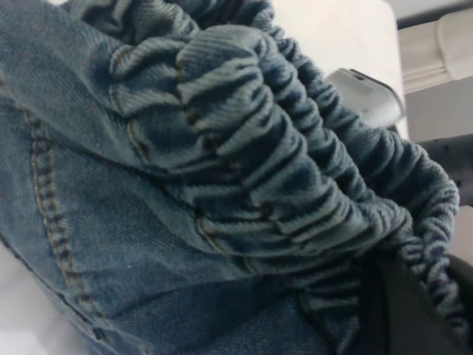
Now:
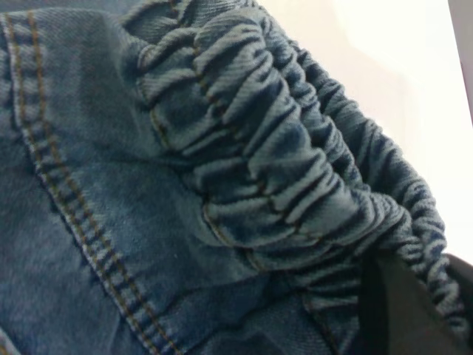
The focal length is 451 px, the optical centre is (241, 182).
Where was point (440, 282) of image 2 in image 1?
on the gripper
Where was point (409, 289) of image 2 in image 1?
on the gripper
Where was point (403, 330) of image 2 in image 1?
on the gripper
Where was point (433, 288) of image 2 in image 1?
on the gripper
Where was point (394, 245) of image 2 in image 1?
moved
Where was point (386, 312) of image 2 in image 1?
on the gripper
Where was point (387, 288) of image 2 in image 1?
on the gripper
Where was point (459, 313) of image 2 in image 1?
on the gripper
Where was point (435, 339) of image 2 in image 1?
on the gripper
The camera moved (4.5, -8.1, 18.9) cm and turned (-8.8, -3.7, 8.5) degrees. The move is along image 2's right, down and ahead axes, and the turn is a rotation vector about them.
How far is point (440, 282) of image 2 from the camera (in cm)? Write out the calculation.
Same point in image 1: it moves with the camera, so can't triangulate
Depth ≈ 10.7 cm
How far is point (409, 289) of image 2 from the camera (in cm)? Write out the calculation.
Same point in image 1: it moves with the camera, so can't triangulate
Depth ≈ 10.1 cm
